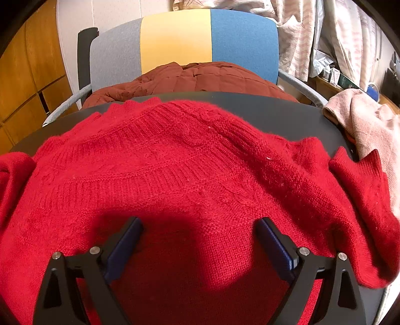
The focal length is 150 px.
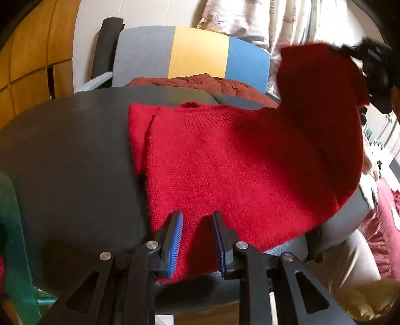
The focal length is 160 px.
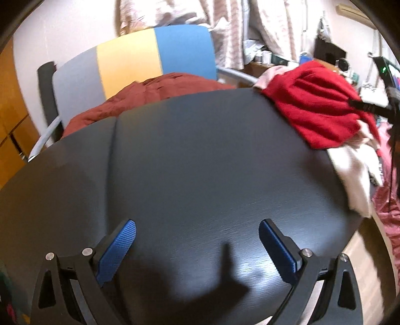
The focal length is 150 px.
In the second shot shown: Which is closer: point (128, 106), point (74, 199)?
point (74, 199)
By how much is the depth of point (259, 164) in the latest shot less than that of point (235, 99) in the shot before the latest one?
287 mm
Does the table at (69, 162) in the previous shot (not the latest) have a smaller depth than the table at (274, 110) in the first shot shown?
yep
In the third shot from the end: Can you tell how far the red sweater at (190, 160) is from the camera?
149 mm
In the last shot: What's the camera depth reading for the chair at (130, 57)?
669 mm
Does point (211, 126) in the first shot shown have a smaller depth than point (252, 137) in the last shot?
yep
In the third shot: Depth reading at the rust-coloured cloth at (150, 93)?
550 mm
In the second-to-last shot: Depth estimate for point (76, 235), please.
99 mm
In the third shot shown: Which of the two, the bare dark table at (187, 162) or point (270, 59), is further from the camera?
point (270, 59)
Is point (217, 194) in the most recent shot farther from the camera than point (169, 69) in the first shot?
nope
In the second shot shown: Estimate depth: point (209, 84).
681 mm
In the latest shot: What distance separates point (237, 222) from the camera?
174 mm
